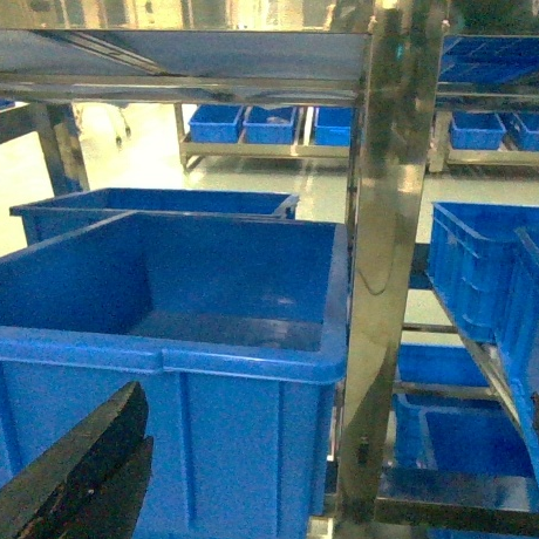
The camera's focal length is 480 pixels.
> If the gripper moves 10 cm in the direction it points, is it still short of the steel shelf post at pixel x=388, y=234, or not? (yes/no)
Yes
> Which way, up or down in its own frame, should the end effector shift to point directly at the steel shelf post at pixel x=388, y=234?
Down
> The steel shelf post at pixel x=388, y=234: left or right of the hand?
Right
